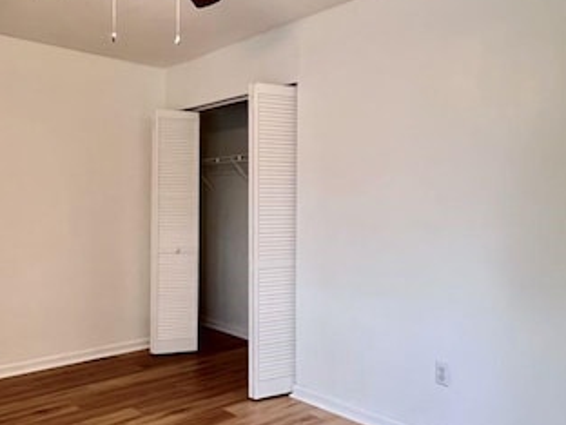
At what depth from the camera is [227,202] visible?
5.53 meters

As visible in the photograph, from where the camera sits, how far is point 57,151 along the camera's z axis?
159 inches

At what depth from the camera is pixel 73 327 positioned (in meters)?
4.08

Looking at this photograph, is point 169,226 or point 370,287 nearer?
point 370,287

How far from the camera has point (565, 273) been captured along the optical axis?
240cm

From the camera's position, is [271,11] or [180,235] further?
[180,235]

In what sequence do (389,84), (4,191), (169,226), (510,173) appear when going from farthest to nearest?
1. (169,226)
2. (4,191)
3. (389,84)
4. (510,173)

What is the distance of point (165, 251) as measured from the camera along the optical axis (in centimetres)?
446

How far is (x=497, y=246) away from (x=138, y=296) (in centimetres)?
309

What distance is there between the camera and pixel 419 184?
9.54ft

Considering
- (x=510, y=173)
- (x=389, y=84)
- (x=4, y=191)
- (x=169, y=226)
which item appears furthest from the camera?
(x=169, y=226)

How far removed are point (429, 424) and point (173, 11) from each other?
2.90 meters

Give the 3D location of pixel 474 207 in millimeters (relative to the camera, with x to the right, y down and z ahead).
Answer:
(928, -5, 2695)

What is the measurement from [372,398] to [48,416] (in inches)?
77.7

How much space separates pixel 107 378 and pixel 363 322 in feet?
6.43

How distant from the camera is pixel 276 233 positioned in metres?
3.47

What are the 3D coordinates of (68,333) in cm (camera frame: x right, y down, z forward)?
(-178, 100, 405)

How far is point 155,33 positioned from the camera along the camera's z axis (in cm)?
382

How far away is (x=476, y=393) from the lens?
8.63 feet

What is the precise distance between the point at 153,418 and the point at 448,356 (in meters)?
1.73

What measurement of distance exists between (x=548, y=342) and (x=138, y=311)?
10.8 feet

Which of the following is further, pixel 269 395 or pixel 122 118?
pixel 122 118

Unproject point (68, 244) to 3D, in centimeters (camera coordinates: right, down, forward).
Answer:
(-177, 27, 409)
